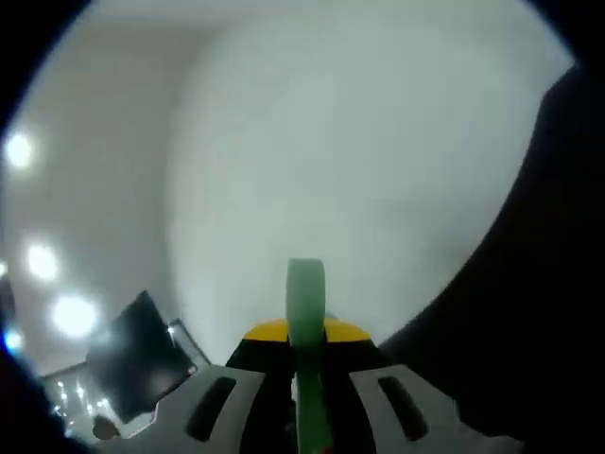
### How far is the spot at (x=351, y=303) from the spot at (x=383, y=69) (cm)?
69.2 cm

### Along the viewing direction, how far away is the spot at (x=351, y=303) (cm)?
59.2 cm

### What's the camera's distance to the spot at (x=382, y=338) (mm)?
550 mm

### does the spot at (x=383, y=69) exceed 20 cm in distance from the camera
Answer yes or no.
yes

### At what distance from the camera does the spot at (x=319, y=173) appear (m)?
0.553 m

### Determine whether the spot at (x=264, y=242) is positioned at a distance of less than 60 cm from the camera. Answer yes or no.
no

